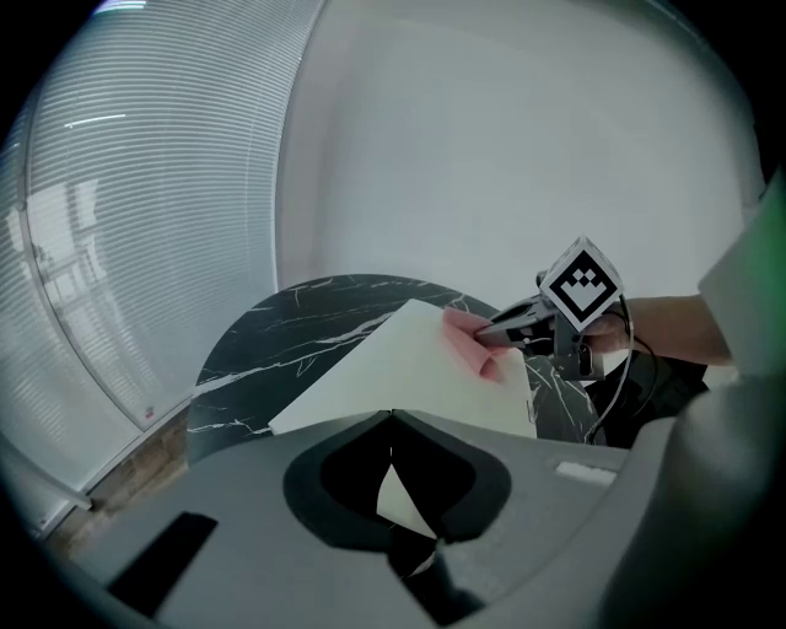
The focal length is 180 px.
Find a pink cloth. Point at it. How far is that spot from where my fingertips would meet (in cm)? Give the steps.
Where the fingertips would meet: pixel (404, 401), depth ≈ 11.0 cm
Pink cloth: pixel (459, 324), depth ≈ 27.9 cm
Ahead = object depth - fingertip depth = 27.9 - 11.0 = 16.9 cm
Right of the fingertips ≈ 9.8 cm
Down from the fingertips ≈ -4.0 cm
Straight-line distance = √(ahead² + right² + down²) = √(16.9² + 9.8² + (-4.0)²) = 19.9 cm
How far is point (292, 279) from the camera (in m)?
1.120
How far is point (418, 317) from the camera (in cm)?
32.2
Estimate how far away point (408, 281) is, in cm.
64.8
